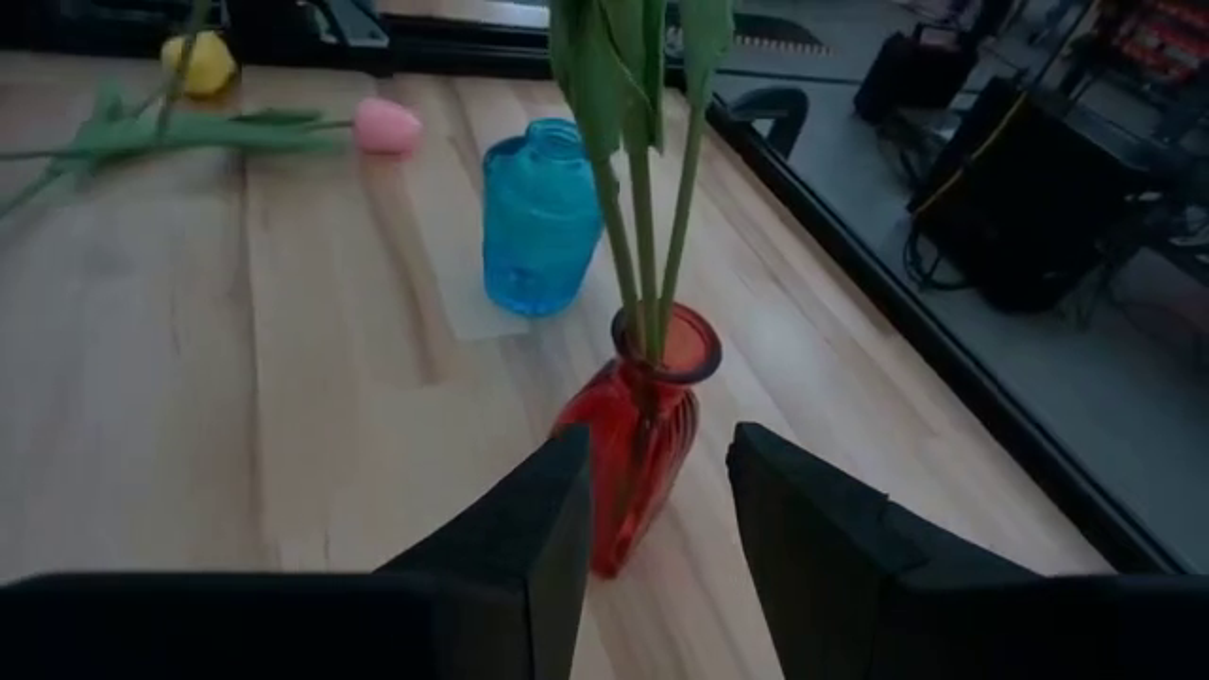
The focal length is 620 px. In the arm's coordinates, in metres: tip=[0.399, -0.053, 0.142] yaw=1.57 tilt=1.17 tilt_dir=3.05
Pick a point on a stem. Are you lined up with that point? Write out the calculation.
Stem: pixel (635, 176)
Where the gripper would land, going straight down: below the image
Error right in the image ~ -0.008 m
Error up in the image ~ 0.066 m
Image right, in the arm's axes = (cos(yaw), sin(yaw)) = (cos(1.57), sin(1.57)) = (0.001, 1.000)
Image up, in the arm's axes = (-sin(yaw), cos(yaw)) = (-1.000, 0.001)
Move = error right * image right + error up * image up = -0.008 * (0.001, 1.000) + 0.066 * (-1.000, 0.001) = (-0.066, -0.008) m
Target = tip + move = (0.399, -0.053) + (-0.066, -0.008) = (0.333, -0.061) m
Distance to move = sqrt((-0.066)**2 + (-0.008)**2) = 0.066 m
Lined up (within 0.02 m)? 0.066 >= 0.02, so no
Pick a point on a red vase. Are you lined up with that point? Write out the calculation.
Red vase: pixel (635, 403)
Where the gripper would land, going straight down: below the image
Error right in the image ~ 0.012 m
Error up in the image ~ 0.069 m
Image right, in the arm's axes = (cos(yaw), sin(yaw)) = (cos(1.57), sin(1.57)) = (0.001, 1.000)
Image up, in the arm's axes = (-sin(yaw), cos(yaw)) = (-1.000, 0.001)
Move = error right * image right + error up * image up = 0.012 * (0.001, 1.000) + 0.069 * (-1.000, 0.001) = (-0.069, 0.012) m
Target = tip + move = (0.399, -0.053) + (-0.069, 0.012) = (0.330, -0.041) m
Distance to move = sqrt((-0.069)**2 + 0.012**2) = 0.070 m
Lined up (within 0.02 m)? 0.070 >= 0.02, so no
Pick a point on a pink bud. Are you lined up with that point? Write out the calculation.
Pink bud: pixel (388, 125)
Where the gripper would land, going straight down: below the image
Error right in the image ~ -0.139 m
Error up in the image ~ 0.332 m
Image right, in the arm's axes = (cos(yaw), sin(yaw)) = (cos(1.57), sin(1.57)) = (0.001, 1.000)
Image up, in the arm's axes = (-sin(yaw), cos(yaw)) = (-1.000, 0.001)
Move = error right * image right + error up * image up = -0.139 * (0.001, 1.000) + 0.332 * (-1.000, 0.001) = (-0.332, -0.139) m
Target = tip + move = (0.399, -0.053) + (-0.332, -0.139) = (0.067, -0.192) m
Distance to move = sqrt((-0.332)**2 + (-0.139)**2) = 0.360 m
Lined up (within 0.02 m)? 0.360 >= 0.02, so no
